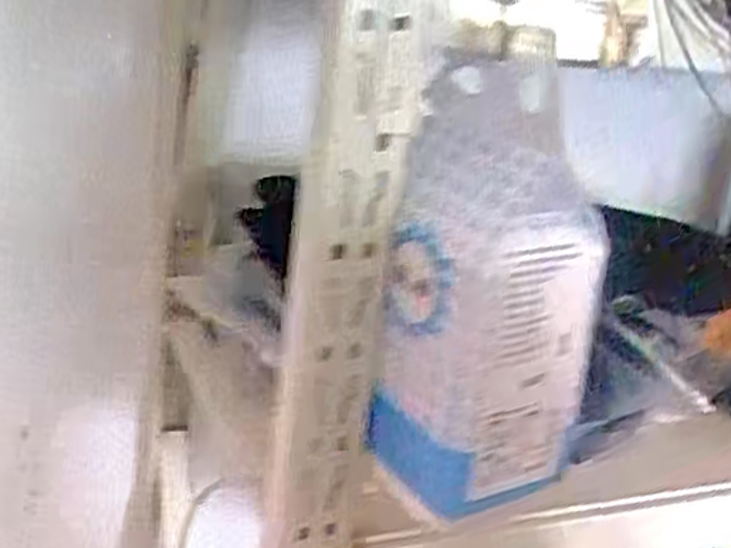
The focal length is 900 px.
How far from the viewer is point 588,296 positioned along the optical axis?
1.597 feet

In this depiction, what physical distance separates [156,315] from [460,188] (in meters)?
0.464

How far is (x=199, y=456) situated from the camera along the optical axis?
1.000 metres

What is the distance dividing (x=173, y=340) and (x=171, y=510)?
0.242 meters

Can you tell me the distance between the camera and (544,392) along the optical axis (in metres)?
0.492

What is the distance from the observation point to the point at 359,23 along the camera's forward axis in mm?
450

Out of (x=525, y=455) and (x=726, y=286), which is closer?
(x=525, y=455)

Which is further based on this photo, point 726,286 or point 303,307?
point 726,286

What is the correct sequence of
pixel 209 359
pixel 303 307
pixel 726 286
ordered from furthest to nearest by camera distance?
pixel 726 286 > pixel 209 359 > pixel 303 307

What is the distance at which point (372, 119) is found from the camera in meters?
0.461

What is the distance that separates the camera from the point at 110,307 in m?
0.824

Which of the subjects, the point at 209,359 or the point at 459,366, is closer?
the point at 459,366

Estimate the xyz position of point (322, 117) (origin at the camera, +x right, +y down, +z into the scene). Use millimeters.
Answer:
(-24, -89, 507)

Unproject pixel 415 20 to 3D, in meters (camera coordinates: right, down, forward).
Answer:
(0.025, -0.130, 0.460)

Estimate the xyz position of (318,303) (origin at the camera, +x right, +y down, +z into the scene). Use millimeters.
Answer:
(-26, 16, 495)

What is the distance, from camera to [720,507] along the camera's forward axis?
69.4 cm

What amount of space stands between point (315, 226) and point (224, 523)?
2.197 feet

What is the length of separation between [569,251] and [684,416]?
1.088 feet

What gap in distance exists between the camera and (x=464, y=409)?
1.533 feet

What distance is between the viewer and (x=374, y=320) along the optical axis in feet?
1.667

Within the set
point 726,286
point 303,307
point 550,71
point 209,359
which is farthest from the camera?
point 726,286

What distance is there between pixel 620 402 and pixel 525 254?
0.321 metres

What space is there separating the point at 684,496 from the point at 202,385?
0.497m
